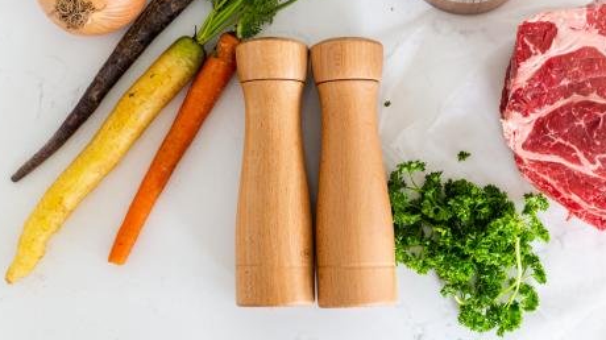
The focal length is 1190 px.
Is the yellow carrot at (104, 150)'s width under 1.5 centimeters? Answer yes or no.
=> No.
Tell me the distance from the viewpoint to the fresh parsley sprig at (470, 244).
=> 86.2 centimeters.
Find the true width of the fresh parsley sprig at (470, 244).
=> 8.8 centimeters.
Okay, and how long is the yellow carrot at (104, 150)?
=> 23.0 centimeters.
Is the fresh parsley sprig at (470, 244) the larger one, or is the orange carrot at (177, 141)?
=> The orange carrot.
